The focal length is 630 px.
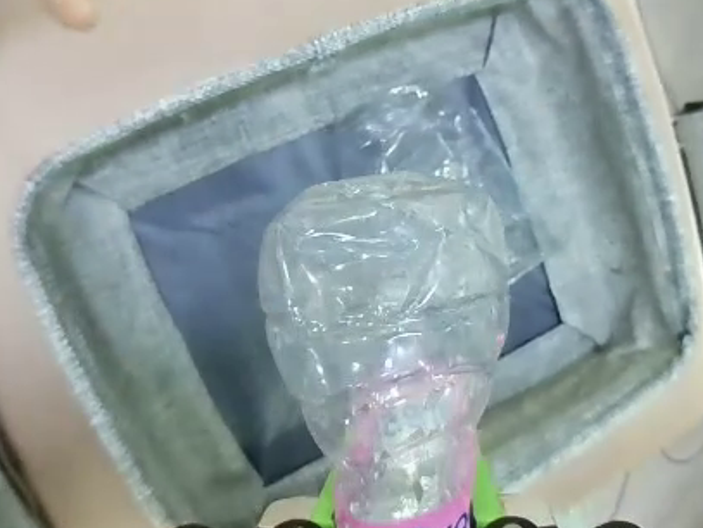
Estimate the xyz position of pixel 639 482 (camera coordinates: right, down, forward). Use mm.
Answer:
(791, 593, 1524)

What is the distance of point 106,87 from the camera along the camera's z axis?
0.944ft

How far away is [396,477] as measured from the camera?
99mm

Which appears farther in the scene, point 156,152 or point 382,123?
point 382,123

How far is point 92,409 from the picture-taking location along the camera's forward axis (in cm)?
21.7

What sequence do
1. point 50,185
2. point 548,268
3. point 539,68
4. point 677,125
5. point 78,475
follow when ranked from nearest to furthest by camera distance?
point 50,185, point 78,475, point 539,68, point 548,268, point 677,125

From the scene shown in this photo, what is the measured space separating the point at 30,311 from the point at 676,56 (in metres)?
1.696

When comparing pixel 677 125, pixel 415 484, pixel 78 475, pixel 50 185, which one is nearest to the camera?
pixel 415 484

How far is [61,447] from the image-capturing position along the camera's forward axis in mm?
294

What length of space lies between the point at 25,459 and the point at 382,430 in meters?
0.269

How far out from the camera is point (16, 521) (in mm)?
250

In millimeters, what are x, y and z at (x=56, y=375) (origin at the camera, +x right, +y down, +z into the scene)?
(-150, 55, 291)

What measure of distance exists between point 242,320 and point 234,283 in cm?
1.9

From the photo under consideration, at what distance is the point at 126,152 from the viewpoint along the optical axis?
27.5 centimetres

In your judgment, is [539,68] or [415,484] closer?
[415,484]

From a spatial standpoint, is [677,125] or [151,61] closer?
[151,61]

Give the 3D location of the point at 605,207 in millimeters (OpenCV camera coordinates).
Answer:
(146, -34, 342)

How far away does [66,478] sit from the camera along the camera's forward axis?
11.62 inches

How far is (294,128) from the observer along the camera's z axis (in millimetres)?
307

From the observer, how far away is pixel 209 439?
0.305 metres

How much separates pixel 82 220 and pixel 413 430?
0.228 meters

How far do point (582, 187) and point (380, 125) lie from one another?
0.409ft
